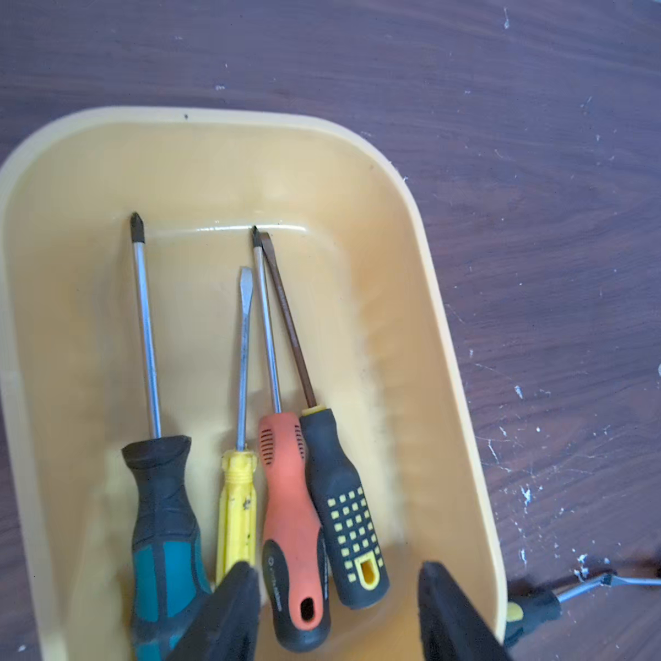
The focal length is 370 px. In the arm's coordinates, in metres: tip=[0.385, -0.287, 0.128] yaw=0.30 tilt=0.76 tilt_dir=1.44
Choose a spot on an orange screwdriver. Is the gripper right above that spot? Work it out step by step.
Orange screwdriver: pixel (294, 549)
Spot straight below the gripper: (265, 508)
Offset right in the image ~ 0.011 m
Offset up in the image ~ -0.015 m
Image right, in the arm's axes = (cos(yaw), sin(yaw)) = (cos(0.30), sin(0.30)) = (0.955, 0.296)
Image up, in the arm's axes = (-sin(yaw), cos(yaw)) = (-0.296, 0.955)
Move = offset right * image right + offset up * image up = 0.011 * (0.955, 0.296) + (-0.015) * (-0.296, 0.955) = (0.015, -0.011) m
New position = tip + move = (0.385, -0.287) + (0.015, -0.011) = (0.400, -0.298) m
Length of the move = sqrt(0.015**2 + (-0.011)**2) = 0.019 m
Lined up (within 0.02 m)? 0.019 < 0.02, so yes
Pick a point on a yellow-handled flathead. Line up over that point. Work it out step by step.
Yellow-handled flathead: pixel (236, 549)
Spot straight below the gripper: (265, 508)
Offset right in the image ~ -0.013 m
Offset up in the image ~ -0.015 m
Image right, in the arm's axes = (cos(yaw), sin(yaw)) = (cos(0.30), sin(0.30)) = (0.955, 0.296)
Image up, in the arm's axes = (-sin(yaw), cos(yaw)) = (-0.296, 0.955)
Move = offset right * image right + offset up * image up = -0.013 * (0.955, 0.296) + (-0.015) * (-0.296, 0.955) = (-0.008, -0.018) m
New position = tip + move = (0.385, -0.287) + (-0.008, -0.018) = (0.377, -0.305) m
Length of the move = sqrt((-0.008)**2 + (-0.018)**2) = 0.01970 m
Lined up already (within 0.02 m)? 0.01970 < 0.02, so yes
